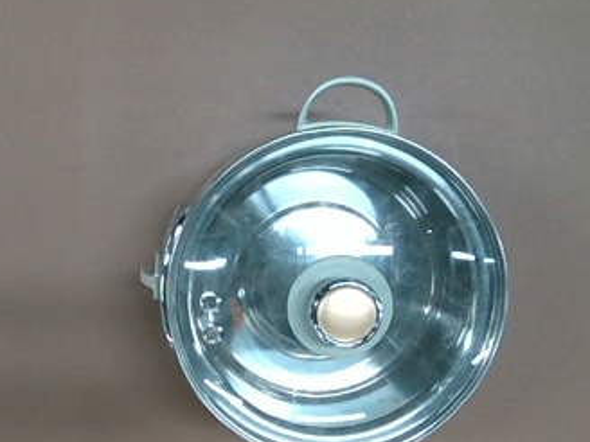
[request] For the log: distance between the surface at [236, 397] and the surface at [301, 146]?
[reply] 0.187 metres
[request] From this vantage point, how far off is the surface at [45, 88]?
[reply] 0.598 metres
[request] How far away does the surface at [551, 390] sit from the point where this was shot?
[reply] 0.648 metres
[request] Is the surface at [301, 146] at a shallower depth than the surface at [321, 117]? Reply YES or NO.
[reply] YES
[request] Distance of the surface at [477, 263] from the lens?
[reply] 0.514 metres
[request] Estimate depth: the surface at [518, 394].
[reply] 0.646 metres
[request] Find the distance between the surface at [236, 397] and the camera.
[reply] 0.503 metres
